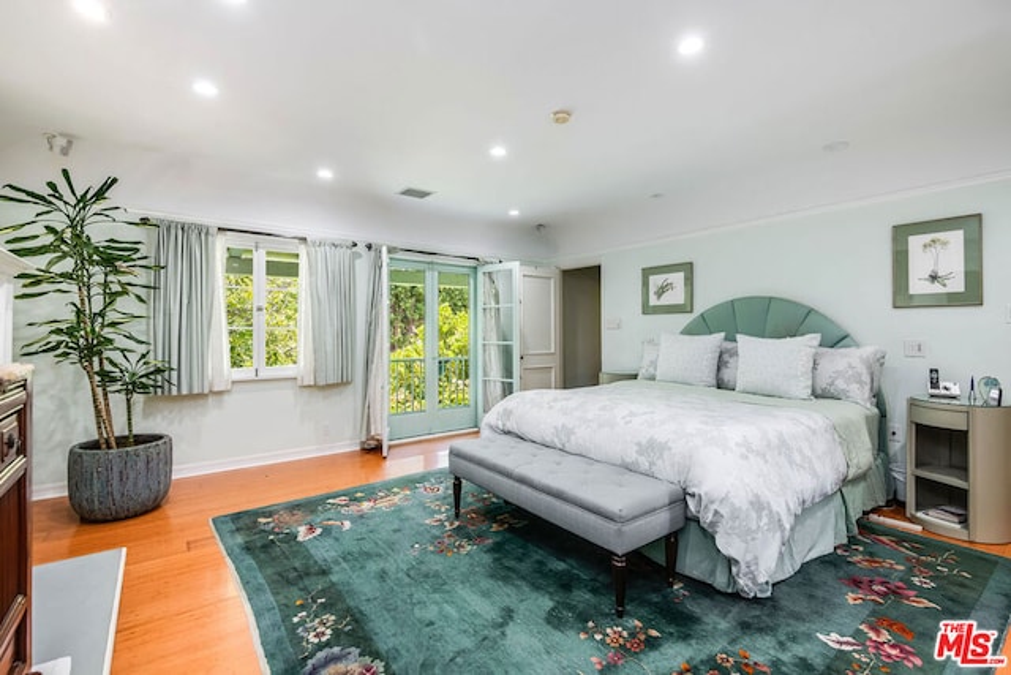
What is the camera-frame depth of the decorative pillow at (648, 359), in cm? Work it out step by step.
Opposite edges: (651, 339), (646, 380)
Physical size parallel to the image plane: about 39.5 cm
Size in the image = sqrt((651 - 646)^2 + (380 - 339)^2) = 41 px
Focal length: about 480 px
Depth = focal length * physical size / size in the image = 480 * 39.5 / 41 = 462.4 cm
